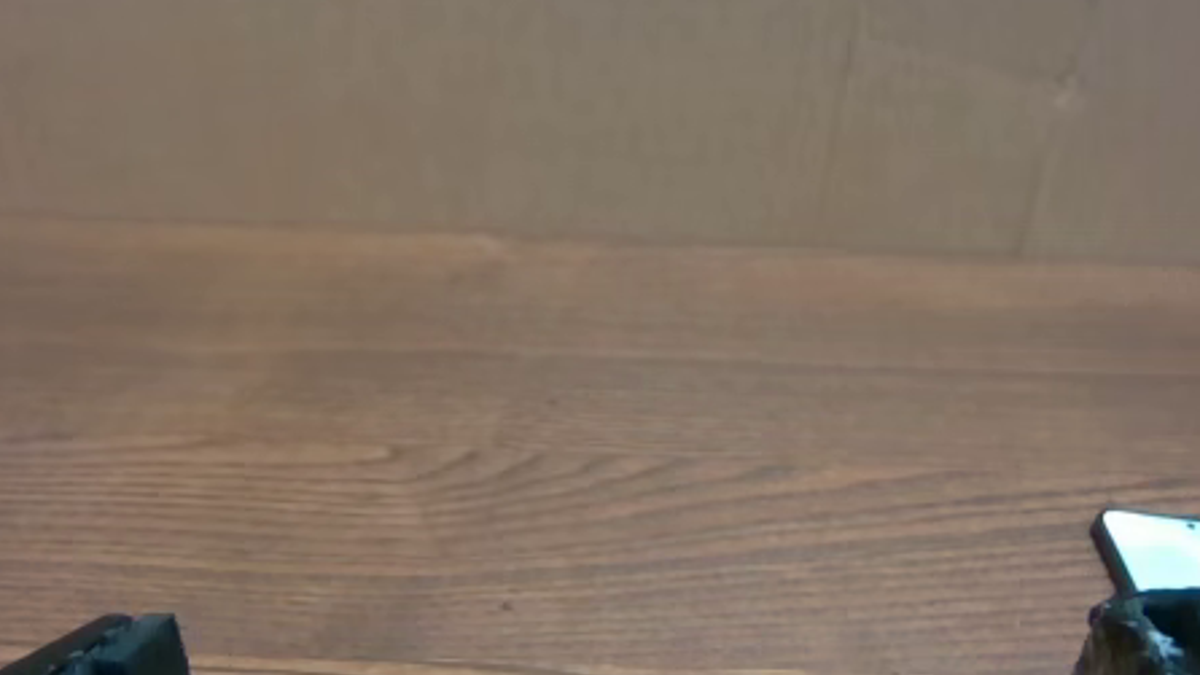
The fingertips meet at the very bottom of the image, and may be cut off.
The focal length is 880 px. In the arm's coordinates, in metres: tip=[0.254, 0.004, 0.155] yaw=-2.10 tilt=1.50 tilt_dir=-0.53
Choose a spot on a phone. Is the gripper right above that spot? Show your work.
Phone: at (1166, 552)
Going straight down, the gripper lands: below the image
Offset right in the image ≈ 0.240 m
Offset up in the image ≈ 0.197 m
Image right, in the arm's axes = (cos(yaw), sin(yaw)) = (cos(-2.10), sin(-2.10)) = (-0.505, -0.863)
Image up, in the arm's axes = (-sin(yaw), cos(yaw)) = (0.863, -0.505)
Move = offset right × image right + offset up × image up = 0.240 × (-0.505, -0.863) + 0.197 × (0.863, -0.505) = (0.049, -0.307) m
Goal = tip + move = (0.254, 0.004) + (0.049, -0.307) = (0.303, -0.303) m
Length of the move = √(0.049² + (-0.307)²) = 0.311 m
Lined up (within 0.02 m)? 0.311 ≥ 0.02, so no
